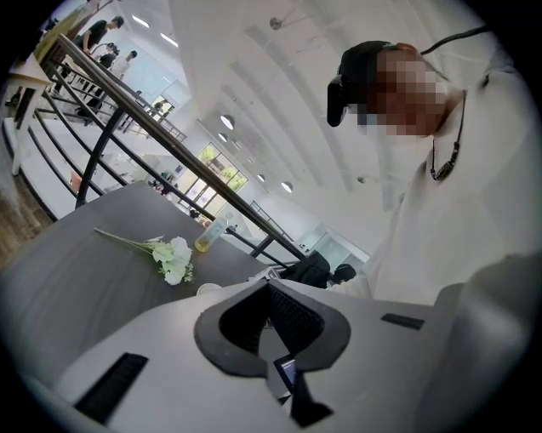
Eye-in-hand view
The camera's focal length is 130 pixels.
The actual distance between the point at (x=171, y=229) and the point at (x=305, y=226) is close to 496.9 cm.
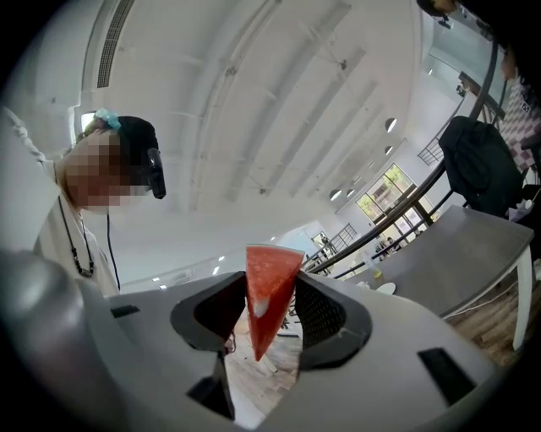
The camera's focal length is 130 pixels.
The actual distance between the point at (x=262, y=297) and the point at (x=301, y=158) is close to 438.1 cm.
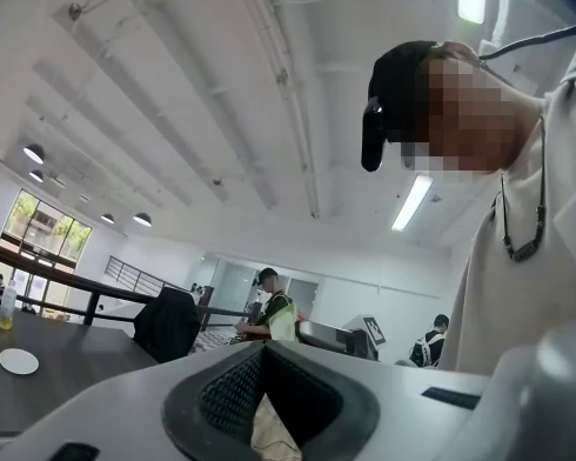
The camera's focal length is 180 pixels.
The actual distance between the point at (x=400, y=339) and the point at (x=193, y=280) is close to 506.2 cm.
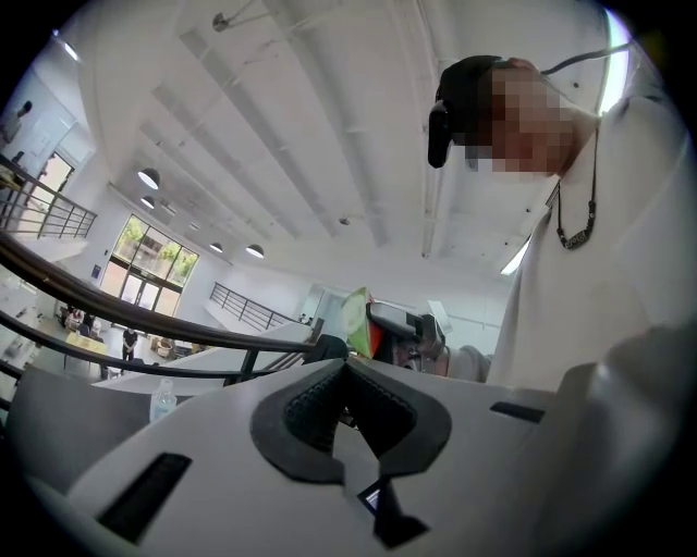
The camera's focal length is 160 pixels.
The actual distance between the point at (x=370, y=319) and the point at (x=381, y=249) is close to 420.6 cm.
